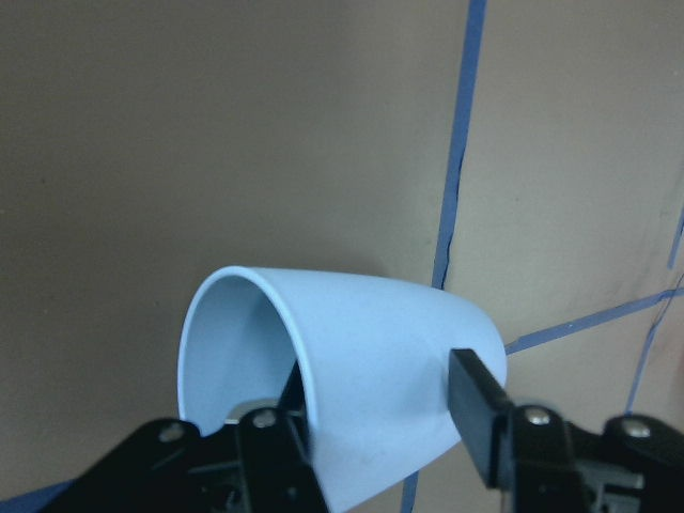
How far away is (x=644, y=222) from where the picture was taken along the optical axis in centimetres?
34.9

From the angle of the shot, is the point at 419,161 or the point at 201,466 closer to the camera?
the point at 201,466

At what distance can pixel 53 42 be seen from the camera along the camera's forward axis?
0.444 feet

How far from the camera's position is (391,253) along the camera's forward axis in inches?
8.94

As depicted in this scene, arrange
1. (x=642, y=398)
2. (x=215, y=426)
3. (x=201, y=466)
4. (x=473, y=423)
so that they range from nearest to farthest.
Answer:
(x=201, y=466) → (x=473, y=423) → (x=215, y=426) → (x=642, y=398)

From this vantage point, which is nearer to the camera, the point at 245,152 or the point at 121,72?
the point at 121,72

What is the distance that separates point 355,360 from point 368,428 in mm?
18

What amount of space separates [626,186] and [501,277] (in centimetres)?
11.8

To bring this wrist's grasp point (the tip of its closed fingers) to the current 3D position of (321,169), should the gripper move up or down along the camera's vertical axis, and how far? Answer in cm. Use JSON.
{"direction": "up", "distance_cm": 7.2}

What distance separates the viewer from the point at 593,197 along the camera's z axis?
30.3 centimetres

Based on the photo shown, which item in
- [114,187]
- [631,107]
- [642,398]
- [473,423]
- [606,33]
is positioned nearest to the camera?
[473,423]

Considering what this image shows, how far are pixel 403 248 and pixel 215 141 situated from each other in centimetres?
10.0

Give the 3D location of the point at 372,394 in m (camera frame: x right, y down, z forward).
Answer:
(0.006, 0.037, 0.134)

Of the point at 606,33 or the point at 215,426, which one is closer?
the point at 215,426

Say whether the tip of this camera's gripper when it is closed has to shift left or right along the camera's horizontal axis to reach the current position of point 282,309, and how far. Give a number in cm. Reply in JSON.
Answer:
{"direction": "left", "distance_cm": 2.9}

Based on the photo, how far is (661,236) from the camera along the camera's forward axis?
0.370 m

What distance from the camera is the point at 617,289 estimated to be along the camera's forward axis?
35.7 cm

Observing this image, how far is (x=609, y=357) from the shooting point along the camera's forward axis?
0.385 metres

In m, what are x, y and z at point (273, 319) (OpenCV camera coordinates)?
(-0.029, 0.024, 0.190)

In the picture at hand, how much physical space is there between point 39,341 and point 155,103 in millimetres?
83

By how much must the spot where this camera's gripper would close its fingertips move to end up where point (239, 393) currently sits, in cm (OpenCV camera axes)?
(-5.3, 1.4, 3.0)

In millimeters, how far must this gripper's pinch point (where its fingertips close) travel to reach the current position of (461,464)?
190

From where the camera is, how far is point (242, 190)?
0.178 metres

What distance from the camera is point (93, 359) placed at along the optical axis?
0.168 metres

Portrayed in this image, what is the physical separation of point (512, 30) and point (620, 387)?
0.322 m

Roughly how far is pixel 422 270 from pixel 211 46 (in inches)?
5.38

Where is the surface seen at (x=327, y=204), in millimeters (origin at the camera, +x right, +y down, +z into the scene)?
(-9, -20, 200)
